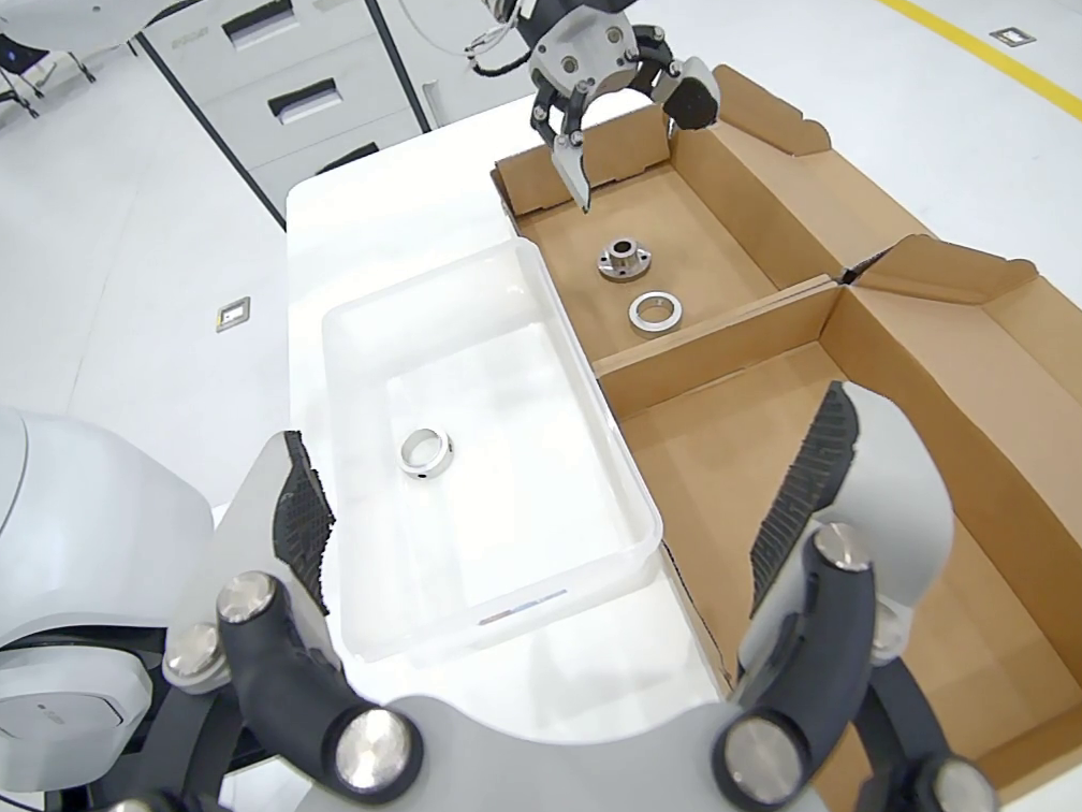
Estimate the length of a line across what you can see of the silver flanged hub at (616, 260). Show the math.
Actual size ≈ 5.4 cm
Edges: (598, 260), (651, 260)
Size in the image = 651 − 598 = 53 px
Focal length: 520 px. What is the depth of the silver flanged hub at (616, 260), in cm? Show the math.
Distance from the camera = focal length × actual size / size in the image = 520 × 5.4 / 53 = 53.0 cm
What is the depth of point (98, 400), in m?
1.59
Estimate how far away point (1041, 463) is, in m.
0.31
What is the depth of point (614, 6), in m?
0.28
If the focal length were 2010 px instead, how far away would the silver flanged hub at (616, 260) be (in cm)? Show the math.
Distance from the camera = focal length × actual size / size in the image = 2010 × 5.4 / 53 = 204.8 cm
